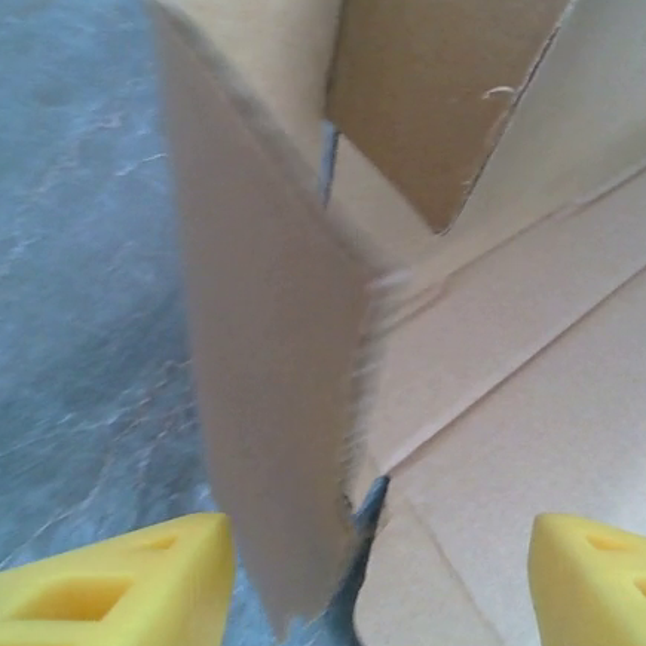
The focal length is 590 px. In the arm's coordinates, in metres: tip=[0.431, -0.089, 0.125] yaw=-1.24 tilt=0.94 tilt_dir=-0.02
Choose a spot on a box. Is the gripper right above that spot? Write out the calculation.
Box: pixel (612, 357)
Going straight down, the gripper lands at: (241, 561)
Offset right in the image ≈ 0.170 m
Offset up in the image ≈ 0.092 m
Image right, in the arm's axes = (cos(yaw), sin(yaw)) = (cos(-1.24), sin(-1.24)) = (0.325, -0.946)
Image up, in the arm's axes = (-sin(yaw), cos(yaw)) = (0.946, 0.325)
Move = offset right × image right + offset up × image up = 0.170 × (0.325, -0.946) + 0.092 × (0.946, 0.325) = (0.142, -0.131) m
Goal = tip + move = (0.431, -0.089) + (0.142, -0.131) = (0.573, -0.220) m
Length of the move = √(0.142² + (-0.131)²) = 0.193 m
Lined up (within 0.02 m)? 0.193 ≥ 0.02, so no
